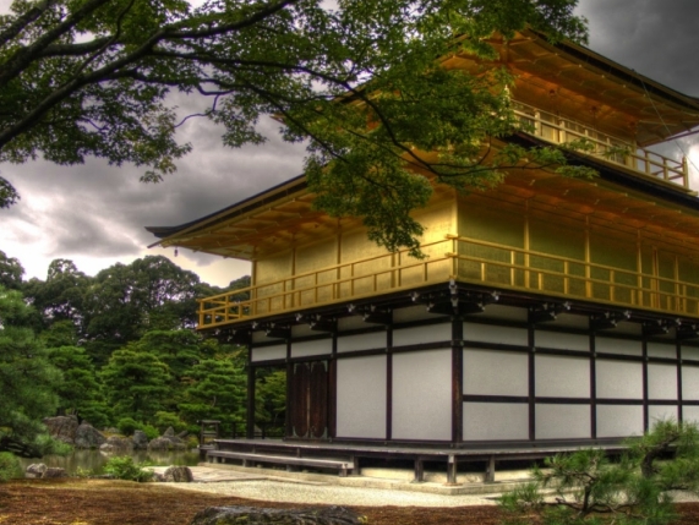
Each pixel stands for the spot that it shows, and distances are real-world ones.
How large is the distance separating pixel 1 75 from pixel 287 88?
8.37ft

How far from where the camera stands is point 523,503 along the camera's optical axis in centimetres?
552

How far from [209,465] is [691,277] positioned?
14220mm

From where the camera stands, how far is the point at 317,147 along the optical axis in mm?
8086

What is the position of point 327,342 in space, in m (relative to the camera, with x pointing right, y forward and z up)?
(-0.54, 18.88, -1.98)

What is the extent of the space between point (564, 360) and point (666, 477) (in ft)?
35.3

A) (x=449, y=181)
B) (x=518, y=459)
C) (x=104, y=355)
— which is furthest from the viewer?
(x=104, y=355)

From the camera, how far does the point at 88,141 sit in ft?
27.4

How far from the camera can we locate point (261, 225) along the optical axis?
20198 mm

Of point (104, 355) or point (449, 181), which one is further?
point (104, 355)

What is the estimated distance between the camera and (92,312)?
52.7m

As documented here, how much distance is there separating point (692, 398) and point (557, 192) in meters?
7.66

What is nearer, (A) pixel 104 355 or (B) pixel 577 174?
(B) pixel 577 174

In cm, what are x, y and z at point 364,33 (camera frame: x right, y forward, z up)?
(13, 667, 197)

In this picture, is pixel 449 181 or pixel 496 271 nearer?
pixel 449 181

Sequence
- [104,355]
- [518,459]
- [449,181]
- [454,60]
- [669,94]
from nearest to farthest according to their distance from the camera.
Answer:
1. [449,181]
2. [518,459]
3. [454,60]
4. [669,94]
5. [104,355]

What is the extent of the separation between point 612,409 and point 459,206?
6.26 metres

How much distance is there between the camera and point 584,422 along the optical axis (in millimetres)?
16831

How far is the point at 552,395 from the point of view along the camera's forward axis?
53.6 ft

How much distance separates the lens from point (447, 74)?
6.97m

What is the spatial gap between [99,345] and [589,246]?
38674 millimetres

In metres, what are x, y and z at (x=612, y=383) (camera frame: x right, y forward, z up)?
(6.21, 17.60, -2.86)

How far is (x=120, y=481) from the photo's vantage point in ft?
46.8
